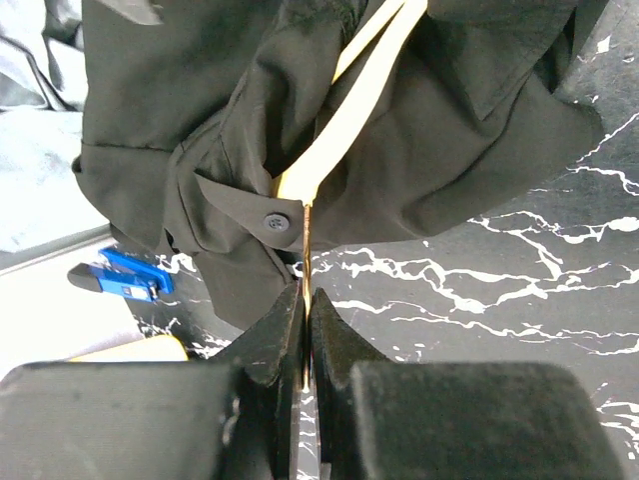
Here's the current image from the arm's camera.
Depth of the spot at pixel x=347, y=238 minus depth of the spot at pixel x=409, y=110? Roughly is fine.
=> Approx. 63 mm.
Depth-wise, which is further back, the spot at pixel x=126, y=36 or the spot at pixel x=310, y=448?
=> The spot at pixel x=310, y=448.
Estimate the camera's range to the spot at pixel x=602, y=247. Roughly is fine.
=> Approx. 230 mm.
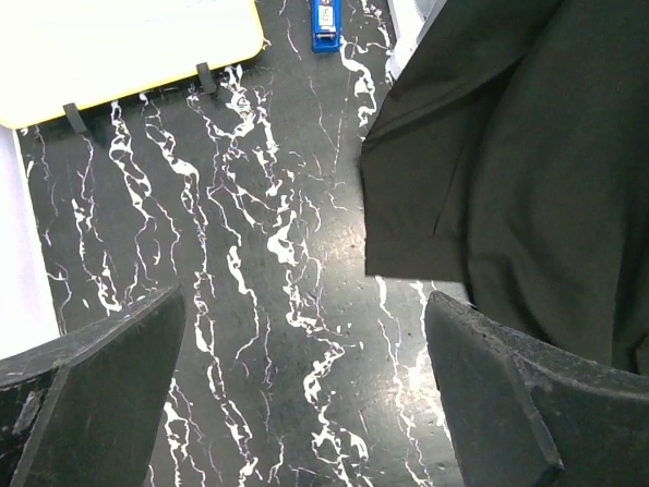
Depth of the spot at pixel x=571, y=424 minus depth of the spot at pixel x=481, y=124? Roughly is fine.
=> Approx. -376 mm.
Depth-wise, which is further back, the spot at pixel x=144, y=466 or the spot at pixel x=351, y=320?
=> The spot at pixel x=351, y=320.
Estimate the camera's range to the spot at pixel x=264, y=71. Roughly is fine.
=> Approx. 478 mm.
